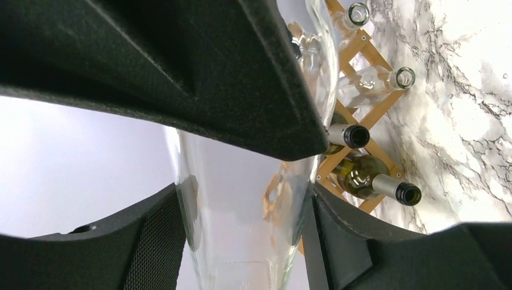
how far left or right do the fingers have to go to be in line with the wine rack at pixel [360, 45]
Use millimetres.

Maybe 174 mm right.

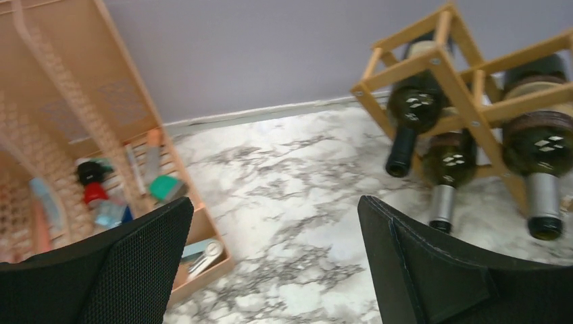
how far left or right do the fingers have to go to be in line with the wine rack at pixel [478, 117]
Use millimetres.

Maybe 245 mm right.

